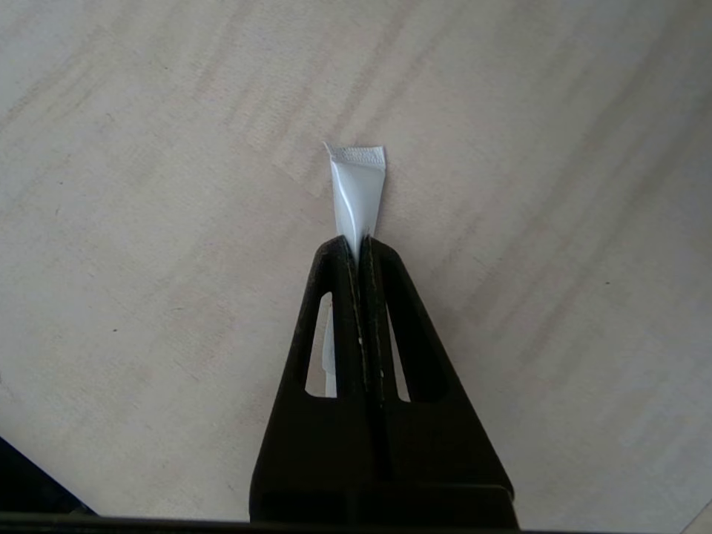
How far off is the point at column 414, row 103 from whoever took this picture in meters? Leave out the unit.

0.133

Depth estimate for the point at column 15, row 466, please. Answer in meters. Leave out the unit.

0.134

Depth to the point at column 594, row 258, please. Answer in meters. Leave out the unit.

0.138

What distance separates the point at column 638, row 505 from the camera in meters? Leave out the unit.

0.142

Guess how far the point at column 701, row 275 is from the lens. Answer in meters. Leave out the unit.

0.139

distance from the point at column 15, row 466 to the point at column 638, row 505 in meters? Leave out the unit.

0.182

